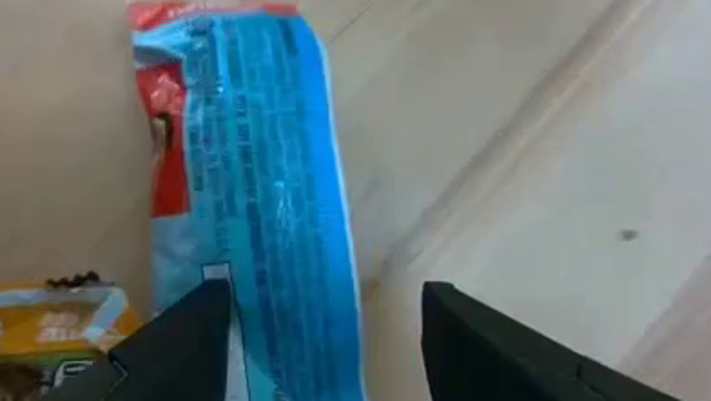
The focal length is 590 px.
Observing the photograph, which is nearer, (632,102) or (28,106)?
(28,106)

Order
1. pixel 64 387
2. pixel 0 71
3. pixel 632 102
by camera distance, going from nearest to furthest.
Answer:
pixel 64 387
pixel 0 71
pixel 632 102

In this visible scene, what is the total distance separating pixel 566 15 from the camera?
0.148 meters

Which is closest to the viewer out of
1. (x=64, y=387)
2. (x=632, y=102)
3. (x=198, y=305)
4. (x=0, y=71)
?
(x=64, y=387)

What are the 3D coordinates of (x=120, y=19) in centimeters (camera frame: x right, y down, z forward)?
(-5.2, -4.1, 12.5)

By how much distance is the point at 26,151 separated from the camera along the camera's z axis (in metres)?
0.117

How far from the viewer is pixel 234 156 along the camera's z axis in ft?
0.338

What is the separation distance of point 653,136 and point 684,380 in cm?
5.7

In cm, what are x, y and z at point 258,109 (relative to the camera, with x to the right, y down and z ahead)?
(-1.8, -1.6, 10.5)

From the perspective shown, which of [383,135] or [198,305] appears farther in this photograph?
[383,135]

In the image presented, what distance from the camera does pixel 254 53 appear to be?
10.7 centimetres

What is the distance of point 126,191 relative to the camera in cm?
12.2

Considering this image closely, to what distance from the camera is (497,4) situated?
0.145 m

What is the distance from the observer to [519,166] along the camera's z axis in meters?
0.142

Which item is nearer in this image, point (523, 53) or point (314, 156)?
point (314, 156)

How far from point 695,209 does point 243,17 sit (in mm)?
115

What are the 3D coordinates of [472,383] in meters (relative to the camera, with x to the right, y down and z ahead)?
(0.016, 0.026, 0.087)

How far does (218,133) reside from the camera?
0.104m

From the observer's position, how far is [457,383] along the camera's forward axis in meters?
0.091

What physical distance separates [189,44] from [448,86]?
62 millimetres

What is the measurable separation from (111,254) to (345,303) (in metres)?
0.053

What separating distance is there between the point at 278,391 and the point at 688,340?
0.102m
